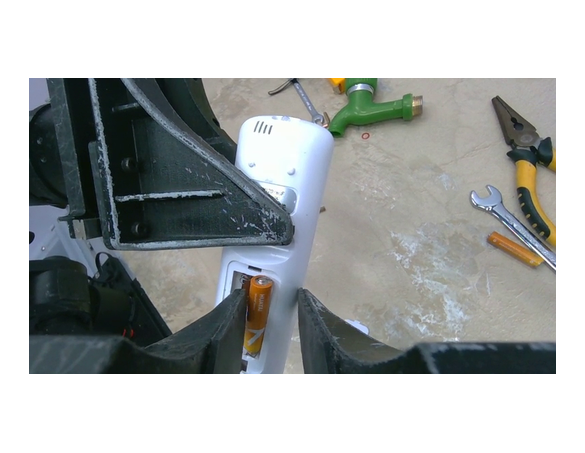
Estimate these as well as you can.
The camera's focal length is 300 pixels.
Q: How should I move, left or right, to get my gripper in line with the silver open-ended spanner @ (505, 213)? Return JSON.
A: {"answer": "right"}
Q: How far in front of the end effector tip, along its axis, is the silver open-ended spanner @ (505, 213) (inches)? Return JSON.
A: {"answer_in": 4.8}
